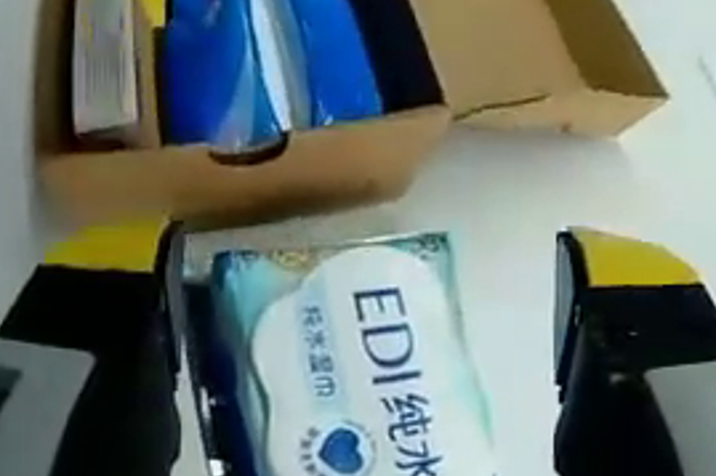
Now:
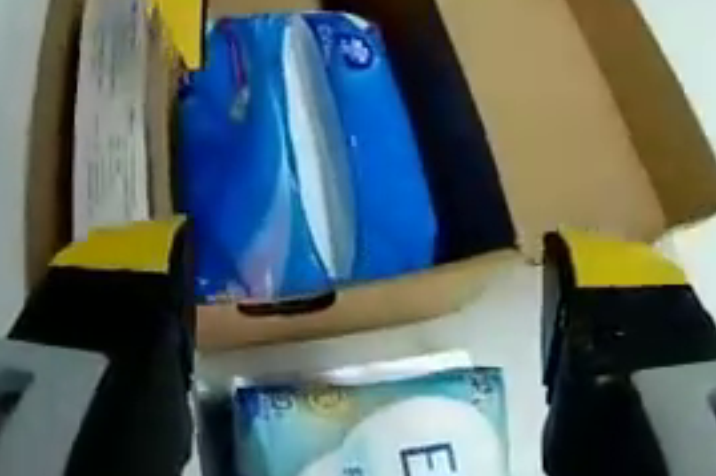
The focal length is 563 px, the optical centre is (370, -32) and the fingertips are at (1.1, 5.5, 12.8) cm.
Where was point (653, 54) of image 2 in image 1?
out of view
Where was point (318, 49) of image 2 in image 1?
out of view
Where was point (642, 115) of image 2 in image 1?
[570, 13]
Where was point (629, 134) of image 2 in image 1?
[558, 28]
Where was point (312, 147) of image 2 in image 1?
[272, 39]
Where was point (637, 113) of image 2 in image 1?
[565, 11]
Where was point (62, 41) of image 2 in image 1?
out of view
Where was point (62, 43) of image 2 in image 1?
out of view
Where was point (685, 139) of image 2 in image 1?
[612, 35]
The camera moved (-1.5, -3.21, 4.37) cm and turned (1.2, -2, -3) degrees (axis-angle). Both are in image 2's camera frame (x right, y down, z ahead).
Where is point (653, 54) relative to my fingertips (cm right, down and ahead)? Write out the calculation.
Match in image 1: out of view, so can't triangulate
Depth by eye ≈ 29.5 cm
Right of the camera ≈ 16.4 cm
Down from the camera ≈ 5.0 cm
From the fingertips = (right, down, depth) − fingertips = (16.4, 5.0, 29.5) − (1.1, 5.5, 12.8) = (15.3, -0.5, 16.7) cm
Would closing now pinch that exact spot? no
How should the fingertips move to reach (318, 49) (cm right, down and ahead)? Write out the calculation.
Match in image 1: out of view, so can't triangulate
Depth by eye ≈ 23.5 cm
Right of the camera = (x − centre x) × depth ÷ focal length = (318 − 370) × 23.5 ÷ 563 = -2.2 cm
Down from the camera = (y − centre y) × depth ÷ focal length = (49 − (-32)) × 23.5 ÷ 563 = 3.4 cm
From the fingertips = (right, down, depth) − fingertips = (-2.2, 3.4, 23.5) − (1.1, 5.5, 12.8) = (-3.3, -2.1, 10.7) cm
Would closing now pinch that exact spot? no
